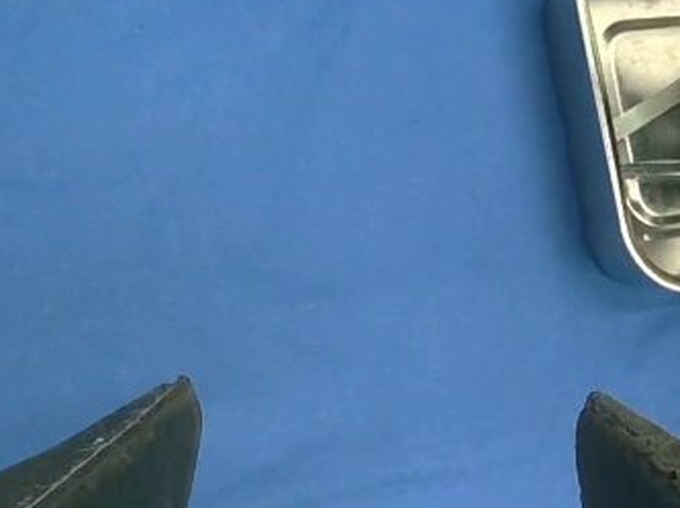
1. Determine the axial distance between the fingertips and the tray at (632,25). (in centimeters)
25.0 centimetres
2. Determine the axial distance between the fingertips and the blue cloth at (135,98). (in centimeters)
17.8 centimetres
3. Give me the side offset to the tray at (632,25), measured from the fingertips. (in centimeters)
Right: 10.9 centimetres
4. Relative to my gripper, is the blue cloth at (135,98) on the left or the right?
Left
